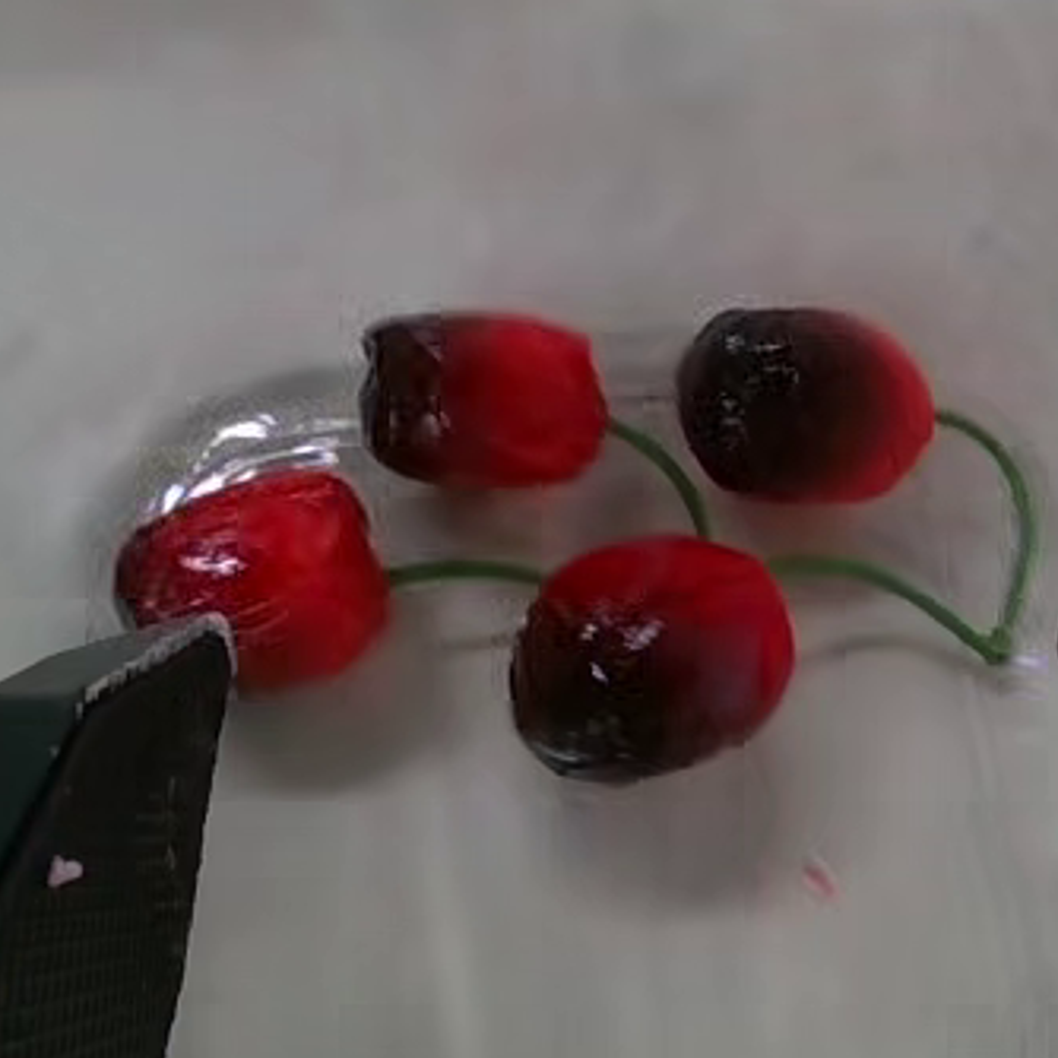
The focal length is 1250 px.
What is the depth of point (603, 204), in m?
0.19
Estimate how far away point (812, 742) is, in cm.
16.3
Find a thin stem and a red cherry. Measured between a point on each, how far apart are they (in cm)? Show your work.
Thin stem: pixel (638, 438), depth ≈ 17.7 cm
Red cherry: pixel (270, 549), depth ≈ 15.2 cm
Difference across the image ≈ 4.9 cm
Depth difference = 17.7 − 15.2 = 2.5 cm
Total distance = √(difference across the image² + depth difference²) = √(4.9² + 2.5²) = 5.5 cm
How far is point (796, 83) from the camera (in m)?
0.20
